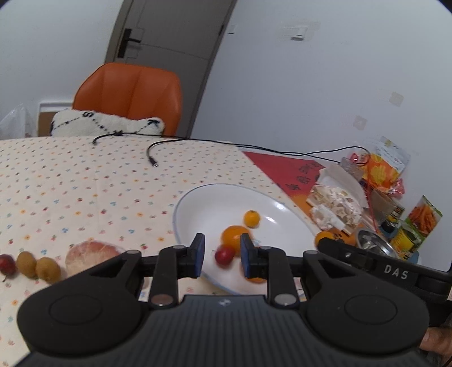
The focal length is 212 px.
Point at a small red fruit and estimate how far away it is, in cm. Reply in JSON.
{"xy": [224, 255], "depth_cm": 22.6}
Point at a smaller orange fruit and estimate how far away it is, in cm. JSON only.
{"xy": [252, 219], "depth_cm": 30.4}
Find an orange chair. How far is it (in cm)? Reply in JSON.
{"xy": [133, 99], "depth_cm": 76.0}
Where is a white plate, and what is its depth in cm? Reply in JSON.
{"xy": [198, 203], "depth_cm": 28.4}
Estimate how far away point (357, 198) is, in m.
0.40
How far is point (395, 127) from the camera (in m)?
0.57
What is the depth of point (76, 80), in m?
1.07
